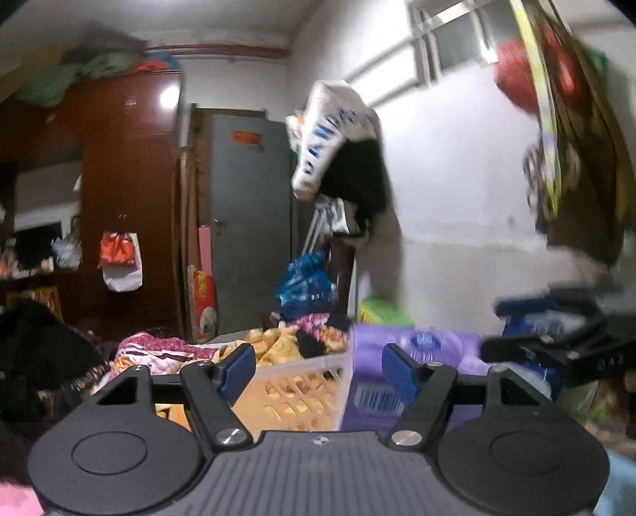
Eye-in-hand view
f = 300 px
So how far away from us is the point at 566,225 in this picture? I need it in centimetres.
Approximately 42.9 cm.

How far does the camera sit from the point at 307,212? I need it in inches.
Approximately 99.1 in.

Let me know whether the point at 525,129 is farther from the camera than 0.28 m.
Yes.

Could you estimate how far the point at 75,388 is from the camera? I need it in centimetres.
Approximately 69.6 cm.

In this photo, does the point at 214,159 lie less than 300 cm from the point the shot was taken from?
Yes.

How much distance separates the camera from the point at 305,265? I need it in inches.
Approximately 68.2 in.

